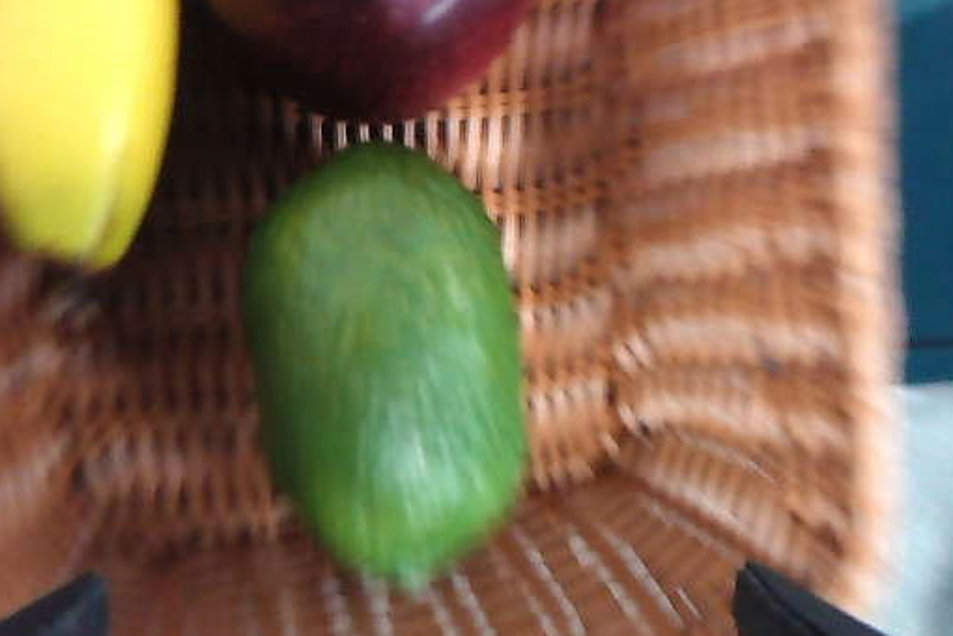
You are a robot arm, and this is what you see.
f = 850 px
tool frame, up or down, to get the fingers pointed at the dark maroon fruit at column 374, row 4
The gripper should go up.

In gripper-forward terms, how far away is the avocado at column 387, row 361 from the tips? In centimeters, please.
Close to 4.2 centimeters.

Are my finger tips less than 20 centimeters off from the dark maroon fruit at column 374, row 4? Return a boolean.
True

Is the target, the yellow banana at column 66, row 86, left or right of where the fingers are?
Left, I think.

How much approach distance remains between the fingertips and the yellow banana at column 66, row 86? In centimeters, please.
I'd say 5.4 centimeters.

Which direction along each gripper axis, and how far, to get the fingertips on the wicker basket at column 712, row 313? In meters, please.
Shift 0.063 meters to the right, 0.020 meters up and 0.079 meters forward.

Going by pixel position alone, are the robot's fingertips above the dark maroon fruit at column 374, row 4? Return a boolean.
False.

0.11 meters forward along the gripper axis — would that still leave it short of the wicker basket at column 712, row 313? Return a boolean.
False

